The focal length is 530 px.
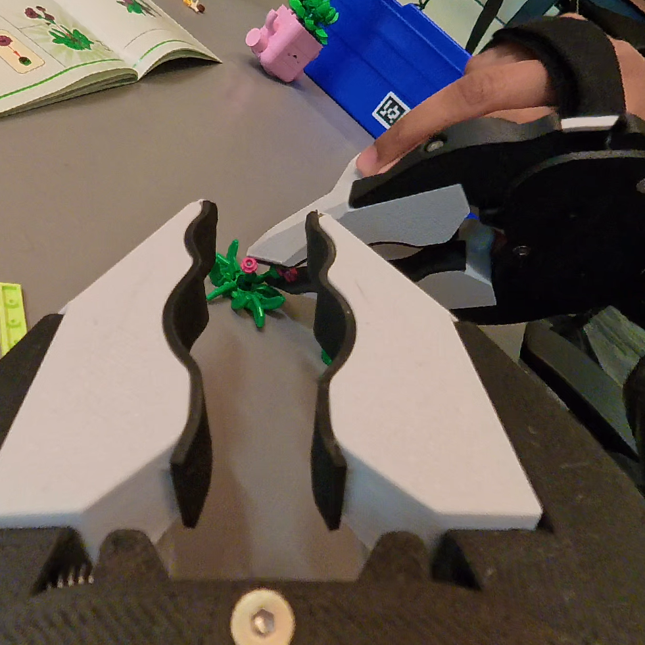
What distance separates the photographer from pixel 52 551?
0.197 ft

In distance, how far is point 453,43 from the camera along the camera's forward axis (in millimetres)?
634

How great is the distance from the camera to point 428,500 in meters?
0.070

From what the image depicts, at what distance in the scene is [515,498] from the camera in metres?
0.071

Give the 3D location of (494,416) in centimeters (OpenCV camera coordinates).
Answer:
(2.4, 1.2, 8.1)

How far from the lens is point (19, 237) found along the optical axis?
18.8cm

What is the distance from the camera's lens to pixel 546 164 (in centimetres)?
16.5

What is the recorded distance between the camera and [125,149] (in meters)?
0.262

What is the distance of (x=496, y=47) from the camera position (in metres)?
0.221

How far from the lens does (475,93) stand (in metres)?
0.199
